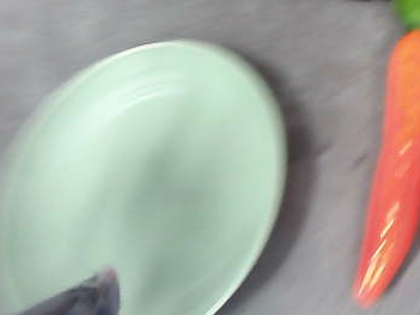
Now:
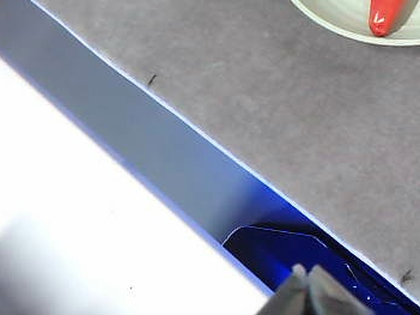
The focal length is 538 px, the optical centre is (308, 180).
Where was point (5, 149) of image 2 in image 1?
out of view
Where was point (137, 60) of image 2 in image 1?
out of view
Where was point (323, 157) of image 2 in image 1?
out of view
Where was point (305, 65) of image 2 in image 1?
out of view
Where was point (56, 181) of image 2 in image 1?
out of view
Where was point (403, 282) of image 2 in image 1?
out of view
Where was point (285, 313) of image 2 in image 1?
on the gripper
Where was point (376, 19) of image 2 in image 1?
out of view
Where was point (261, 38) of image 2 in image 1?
out of view
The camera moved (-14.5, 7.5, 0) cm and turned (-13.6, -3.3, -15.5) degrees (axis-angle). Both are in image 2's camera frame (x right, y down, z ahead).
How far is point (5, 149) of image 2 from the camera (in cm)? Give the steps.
Same point in image 1: out of view, so can't triangulate
Depth ≈ 39.7 cm
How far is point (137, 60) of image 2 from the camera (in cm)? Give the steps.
Same point in image 1: out of view, so can't triangulate
Depth ≈ 38.2 cm
